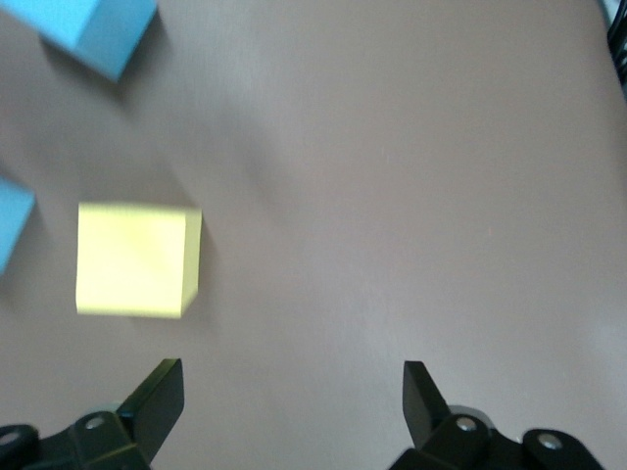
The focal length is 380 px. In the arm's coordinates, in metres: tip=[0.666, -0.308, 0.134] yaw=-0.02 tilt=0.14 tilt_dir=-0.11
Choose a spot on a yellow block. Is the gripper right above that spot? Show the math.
Yellow block: at (138, 250)
Going straight down, the gripper lands at: (280, 301)
Error right in the picture ≈ -0.084 m
Error up in the picture ≈ 0.051 m
Picture right, in the arm's axes = (cos(yaw), sin(yaw)) = (cos(-0.02), sin(-0.02)) = (1.000, -0.020)
Picture up, in the arm's axes = (-sin(yaw), cos(yaw)) = (0.020, 1.000)
Move = error right × picture right + error up × picture up = -0.084 × (1.000, -0.020) + 0.051 × (0.020, 1.000) = (-0.083, 0.053) m
Target = tip + move = (0.666, -0.308) + (-0.083, 0.053) = (0.583, -0.255) m
Distance to move = √((-0.083)² + 0.053²) = 0.098 m
Lined up (within 0.02 m)? 0.098 ≥ 0.02, so no
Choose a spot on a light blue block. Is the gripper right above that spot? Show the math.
Light blue block: at (101, 31)
Going straight down, the gripper lands at: (280, 301)
Error right in the picture ≈ -0.105 m
Error up in the picture ≈ 0.182 m
Picture right, in the arm's axes = (cos(yaw), sin(yaw)) = (cos(-0.02), sin(-0.02)) = (1.000, -0.020)
Picture up, in the arm's axes = (-sin(yaw), cos(yaw)) = (0.020, 1.000)
Move = error right × picture right + error up × picture up = -0.105 × (1.000, -0.020) + 0.182 × (0.020, 1.000) = (-0.101, 0.184) m
Target = tip + move = (0.666, -0.308) + (-0.101, 0.184) = (0.565, -0.124) m
Distance to move = √((-0.101)² + 0.184²) = 0.210 m
Lined up (within 0.02 m)? 0.210 ≥ 0.02, so no
